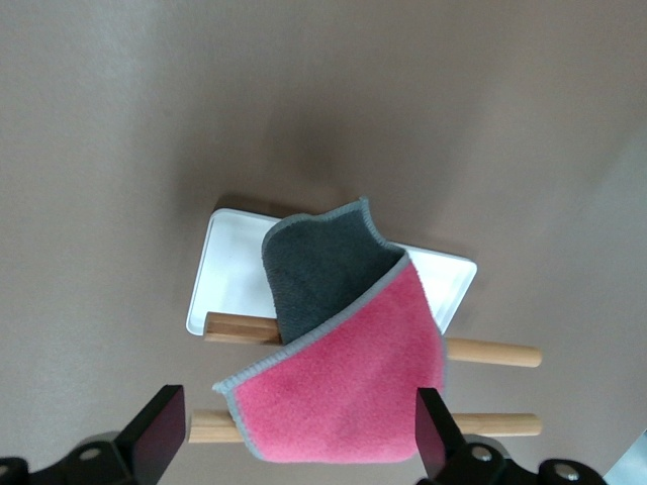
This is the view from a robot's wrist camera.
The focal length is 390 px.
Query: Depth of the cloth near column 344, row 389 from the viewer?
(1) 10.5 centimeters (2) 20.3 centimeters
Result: (2) 20.3 centimeters
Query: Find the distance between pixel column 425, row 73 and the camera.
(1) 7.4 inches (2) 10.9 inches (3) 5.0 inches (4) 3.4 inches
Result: (2) 10.9 inches
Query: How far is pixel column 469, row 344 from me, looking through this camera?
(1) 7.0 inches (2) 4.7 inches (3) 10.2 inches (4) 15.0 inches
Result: (3) 10.2 inches
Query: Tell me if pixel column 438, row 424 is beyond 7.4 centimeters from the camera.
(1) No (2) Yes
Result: (2) Yes
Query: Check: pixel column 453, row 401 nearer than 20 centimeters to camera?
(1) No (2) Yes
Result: (1) No
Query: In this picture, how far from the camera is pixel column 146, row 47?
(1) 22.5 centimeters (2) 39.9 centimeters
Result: (1) 22.5 centimeters
